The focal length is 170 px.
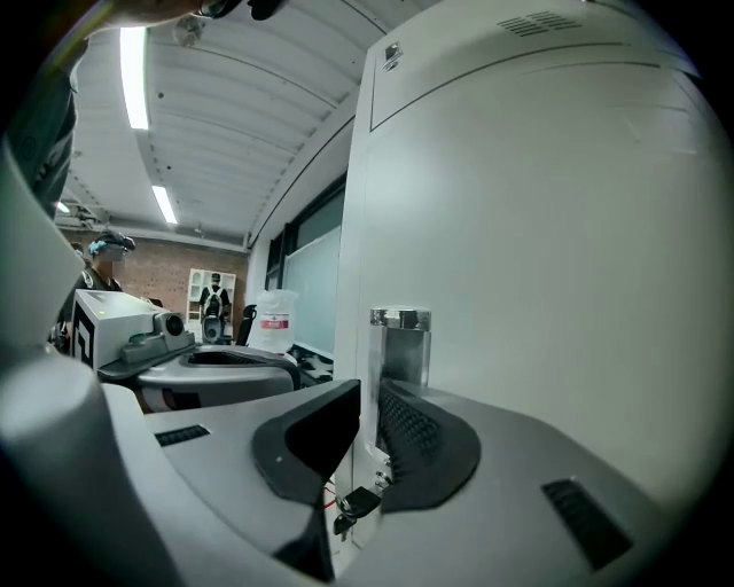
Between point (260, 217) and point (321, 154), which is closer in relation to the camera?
point (321, 154)

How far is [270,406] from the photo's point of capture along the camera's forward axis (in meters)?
0.063

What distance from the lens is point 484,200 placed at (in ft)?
0.235

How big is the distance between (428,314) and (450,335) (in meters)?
0.016

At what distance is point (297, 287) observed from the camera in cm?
206.3

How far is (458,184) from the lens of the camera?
0.082 metres

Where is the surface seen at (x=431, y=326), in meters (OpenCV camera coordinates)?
(0.034, 0.017, 0.088)

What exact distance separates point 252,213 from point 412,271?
11.700ft

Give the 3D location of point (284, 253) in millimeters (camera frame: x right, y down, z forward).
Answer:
(-1351, -642, 2623)

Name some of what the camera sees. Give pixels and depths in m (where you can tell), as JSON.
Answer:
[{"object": "pale locker door", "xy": [551, 231]}, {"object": "chrome handle", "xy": [400, 343], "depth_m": 0.107}]

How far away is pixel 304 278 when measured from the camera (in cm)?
197.2

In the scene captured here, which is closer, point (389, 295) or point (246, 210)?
point (389, 295)

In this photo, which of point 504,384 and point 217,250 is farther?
point 217,250

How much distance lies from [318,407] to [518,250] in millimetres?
114

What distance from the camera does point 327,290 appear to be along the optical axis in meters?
1.578

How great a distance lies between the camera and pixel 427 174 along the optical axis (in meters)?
0.096

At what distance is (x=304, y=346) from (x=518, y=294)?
192.2 cm

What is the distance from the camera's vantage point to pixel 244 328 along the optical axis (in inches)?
67.26
